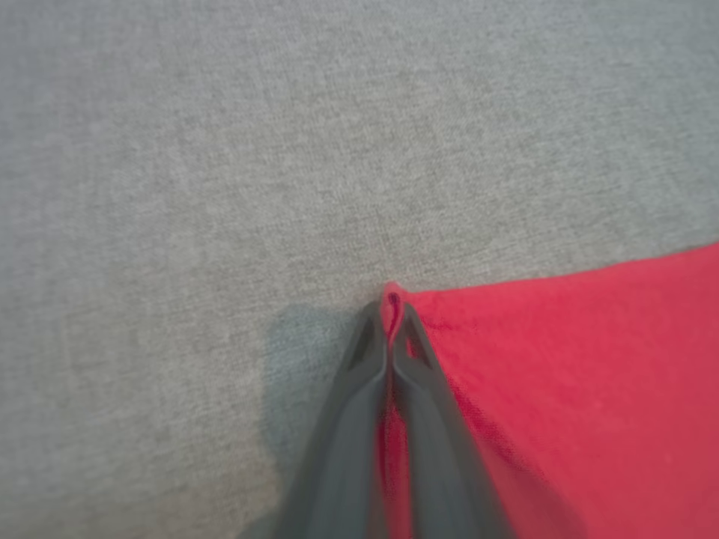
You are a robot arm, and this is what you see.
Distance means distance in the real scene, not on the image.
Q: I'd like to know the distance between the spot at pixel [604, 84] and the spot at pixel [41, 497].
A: I get 18.9 cm.
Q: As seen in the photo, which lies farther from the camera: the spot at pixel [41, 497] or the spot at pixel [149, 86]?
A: The farther one is the spot at pixel [149, 86].
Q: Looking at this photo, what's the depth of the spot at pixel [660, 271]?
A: Maybe 10.4 cm.
